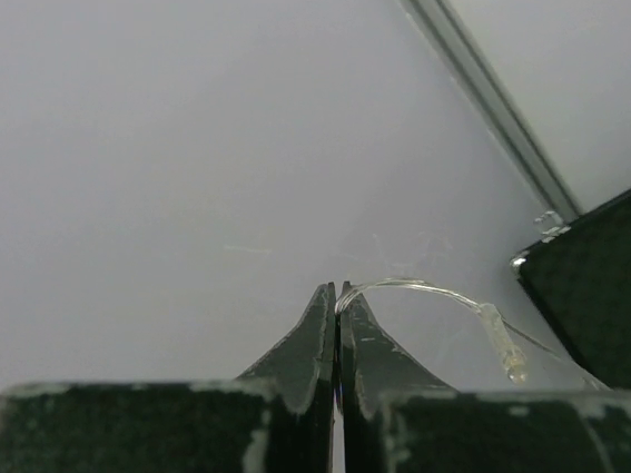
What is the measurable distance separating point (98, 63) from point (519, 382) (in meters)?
0.52

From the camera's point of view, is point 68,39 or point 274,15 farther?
point 274,15

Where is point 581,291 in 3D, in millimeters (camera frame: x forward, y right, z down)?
(496, 284, 58)

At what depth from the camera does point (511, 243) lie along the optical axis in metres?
0.58

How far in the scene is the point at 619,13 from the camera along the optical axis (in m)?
0.43

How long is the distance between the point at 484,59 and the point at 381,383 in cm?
53.8

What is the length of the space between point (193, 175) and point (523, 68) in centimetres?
38.2

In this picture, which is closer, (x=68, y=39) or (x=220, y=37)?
(x=68, y=39)

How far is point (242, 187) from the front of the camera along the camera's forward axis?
1.277ft

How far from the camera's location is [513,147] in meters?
0.58

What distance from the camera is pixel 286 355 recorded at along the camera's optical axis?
0.09 metres

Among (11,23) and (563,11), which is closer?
(11,23)

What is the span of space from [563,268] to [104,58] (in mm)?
463

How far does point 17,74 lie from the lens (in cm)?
31.6

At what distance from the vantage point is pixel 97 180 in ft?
1.09

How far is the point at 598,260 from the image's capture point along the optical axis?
0.48 m

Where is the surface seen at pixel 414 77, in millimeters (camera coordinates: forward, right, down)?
(509, 106, -170)
